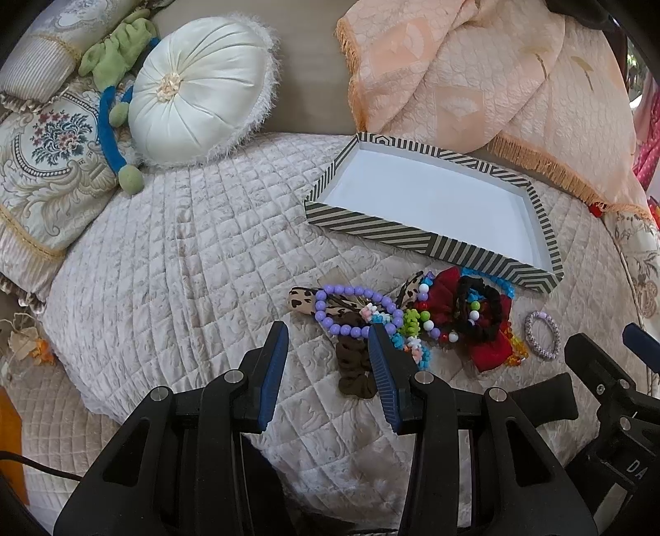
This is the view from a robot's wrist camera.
the spot at (x=322, y=409) camera distance	18.6 cm
the spot at (x=438, y=302) camera distance	21.7 cm
the spot at (x=417, y=275) camera distance	23.3 cm
the spot at (x=279, y=193) camera distance	36.6 cm
the spot at (x=456, y=288) camera distance	20.8 cm
